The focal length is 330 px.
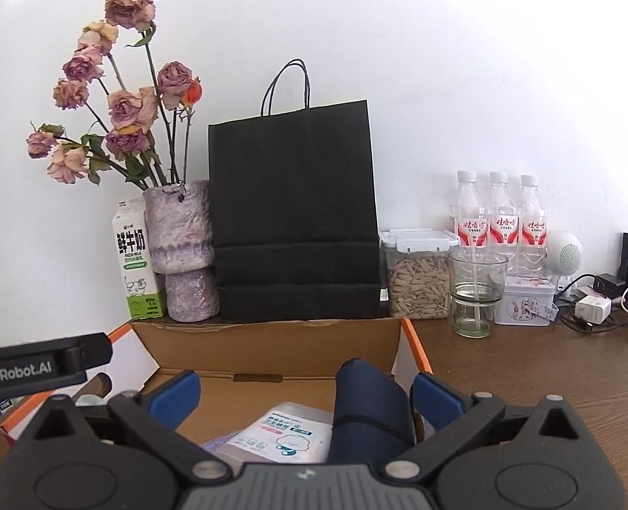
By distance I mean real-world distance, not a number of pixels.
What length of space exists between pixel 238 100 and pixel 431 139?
36.0 cm

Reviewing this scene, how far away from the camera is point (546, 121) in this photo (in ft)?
1.564

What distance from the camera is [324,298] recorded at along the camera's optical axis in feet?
1.629

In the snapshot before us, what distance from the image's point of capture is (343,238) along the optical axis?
472 mm

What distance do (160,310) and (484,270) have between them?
569 millimetres

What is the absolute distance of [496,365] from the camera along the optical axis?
335 mm

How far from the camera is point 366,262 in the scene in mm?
470

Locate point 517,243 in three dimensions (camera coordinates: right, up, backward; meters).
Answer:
(0.356, 0.031, -0.495)

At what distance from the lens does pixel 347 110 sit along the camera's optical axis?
0.433 m

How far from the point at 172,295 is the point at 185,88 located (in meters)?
0.354

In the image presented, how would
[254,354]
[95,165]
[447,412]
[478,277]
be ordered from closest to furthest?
1. [447,412]
2. [254,354]
3. [478,277]
4. [95,165]

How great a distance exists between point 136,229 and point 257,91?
34.3cm

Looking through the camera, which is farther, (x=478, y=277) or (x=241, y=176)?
(x=241, y=176)

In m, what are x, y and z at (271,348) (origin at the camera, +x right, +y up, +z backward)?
(-0.047, -0.101, -0.347)

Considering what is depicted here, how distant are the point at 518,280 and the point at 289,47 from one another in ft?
1.865

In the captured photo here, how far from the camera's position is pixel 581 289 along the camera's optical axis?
486mm

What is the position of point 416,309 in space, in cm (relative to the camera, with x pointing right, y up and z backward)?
(15.8, -8.2, -48.5)

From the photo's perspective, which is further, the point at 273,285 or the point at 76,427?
the point at 273,285

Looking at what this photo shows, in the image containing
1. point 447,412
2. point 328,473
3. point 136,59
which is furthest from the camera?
point 136,59

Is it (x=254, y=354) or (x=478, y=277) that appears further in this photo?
(x=478, y=277)

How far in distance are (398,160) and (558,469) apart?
0.557 m

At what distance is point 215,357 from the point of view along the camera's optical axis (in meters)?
0.359

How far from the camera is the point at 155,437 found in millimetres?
60
